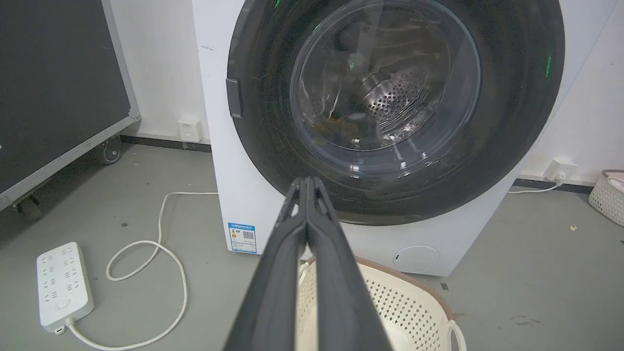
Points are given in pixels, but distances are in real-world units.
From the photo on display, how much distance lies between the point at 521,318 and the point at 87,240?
4.106 feet

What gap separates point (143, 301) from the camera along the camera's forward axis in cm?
56.5

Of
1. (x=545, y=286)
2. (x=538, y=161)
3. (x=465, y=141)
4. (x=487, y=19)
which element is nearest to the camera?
(x=487, y=19)

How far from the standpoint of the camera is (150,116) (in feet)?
3.652

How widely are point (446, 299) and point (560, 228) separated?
653mm

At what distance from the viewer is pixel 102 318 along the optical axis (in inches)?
20.68

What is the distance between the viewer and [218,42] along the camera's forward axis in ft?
1.224

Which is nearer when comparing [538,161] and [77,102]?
[77,102]

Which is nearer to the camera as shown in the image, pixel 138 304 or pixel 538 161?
pixel 138 304

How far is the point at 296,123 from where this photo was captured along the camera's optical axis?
45.0 centimetres

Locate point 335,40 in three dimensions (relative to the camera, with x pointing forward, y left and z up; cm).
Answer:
(38.0, -4.1, 20.9)

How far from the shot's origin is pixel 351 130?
476 mm

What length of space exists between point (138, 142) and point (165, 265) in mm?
829

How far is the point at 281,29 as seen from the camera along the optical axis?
346 millimetres

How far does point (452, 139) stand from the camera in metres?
0.417

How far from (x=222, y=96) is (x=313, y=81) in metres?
0.162

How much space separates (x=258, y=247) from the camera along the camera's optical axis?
64.5 centimetres

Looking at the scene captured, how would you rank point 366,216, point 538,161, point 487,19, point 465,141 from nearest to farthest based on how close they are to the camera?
point 487,19, point 465,141, point 366,216, point 538,161

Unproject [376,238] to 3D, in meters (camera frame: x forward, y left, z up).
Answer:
(0.586, -0.163, -0.168)

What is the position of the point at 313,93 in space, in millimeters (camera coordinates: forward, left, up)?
(436, -5, 140)

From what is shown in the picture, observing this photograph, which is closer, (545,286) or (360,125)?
(360,125)

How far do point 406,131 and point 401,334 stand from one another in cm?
45.7

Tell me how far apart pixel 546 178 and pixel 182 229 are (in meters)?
1.543
